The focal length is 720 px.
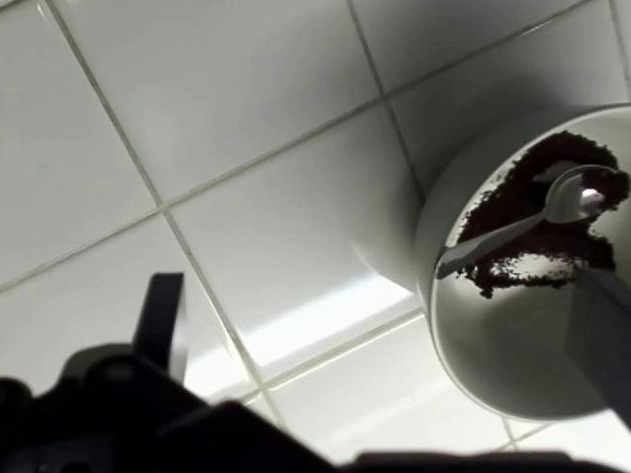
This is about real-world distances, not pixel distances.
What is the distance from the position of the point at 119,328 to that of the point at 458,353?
161 millimetres

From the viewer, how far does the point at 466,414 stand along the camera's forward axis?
1.361 feet

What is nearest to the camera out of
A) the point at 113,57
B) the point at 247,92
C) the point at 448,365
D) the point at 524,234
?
the point at 113,57

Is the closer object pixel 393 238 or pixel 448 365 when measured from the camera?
pixel 448 365

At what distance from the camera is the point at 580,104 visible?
0.351 m

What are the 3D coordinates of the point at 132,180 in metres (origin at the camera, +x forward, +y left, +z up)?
(0.309, 0.081, 0.025)

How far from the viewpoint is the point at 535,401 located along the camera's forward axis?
13.97 inches

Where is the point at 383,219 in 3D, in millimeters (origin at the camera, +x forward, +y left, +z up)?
(350, -32, 8)

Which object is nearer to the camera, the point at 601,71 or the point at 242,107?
the point at 242,107

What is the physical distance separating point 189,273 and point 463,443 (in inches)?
7.67

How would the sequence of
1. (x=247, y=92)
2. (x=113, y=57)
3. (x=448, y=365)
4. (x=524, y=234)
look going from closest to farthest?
1. (x=113, y=57)
2. (x=247, y=92)
3. (x=448, y=365)
4. (x=524, y=234)

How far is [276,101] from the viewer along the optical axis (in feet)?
1.020

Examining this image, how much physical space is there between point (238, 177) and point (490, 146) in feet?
0.366

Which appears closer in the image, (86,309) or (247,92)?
(247,92)

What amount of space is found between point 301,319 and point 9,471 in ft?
0.889

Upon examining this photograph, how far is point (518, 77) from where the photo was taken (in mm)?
338

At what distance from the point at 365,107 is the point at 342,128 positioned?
0.045 feet

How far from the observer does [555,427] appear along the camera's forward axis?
1.428 ft

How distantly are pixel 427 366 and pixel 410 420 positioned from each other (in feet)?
0.114

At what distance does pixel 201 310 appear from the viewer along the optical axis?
34.6 centimetres

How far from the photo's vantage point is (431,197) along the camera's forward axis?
0.333 m

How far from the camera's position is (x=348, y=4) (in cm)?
30.2

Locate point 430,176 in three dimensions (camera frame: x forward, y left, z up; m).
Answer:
(0.346, -0.054, 0.029)
